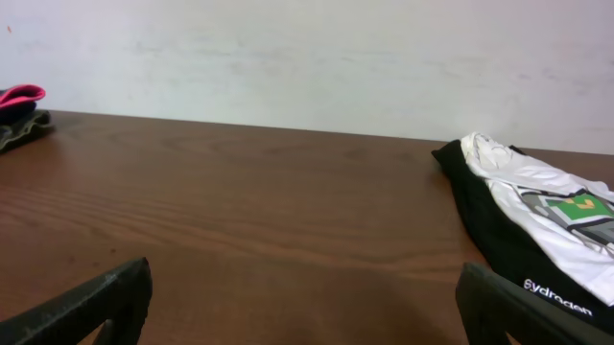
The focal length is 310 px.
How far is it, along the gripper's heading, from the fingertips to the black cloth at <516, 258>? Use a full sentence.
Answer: In the gripper's forward direction, the gap from the tips to the black cloth at <516, 258> measures 17.7cm.
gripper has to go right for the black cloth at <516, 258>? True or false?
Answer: true
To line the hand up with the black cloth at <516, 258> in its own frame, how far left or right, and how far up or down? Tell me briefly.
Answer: It's 21.4cm right and 13.8cm down in the gripper's frame.
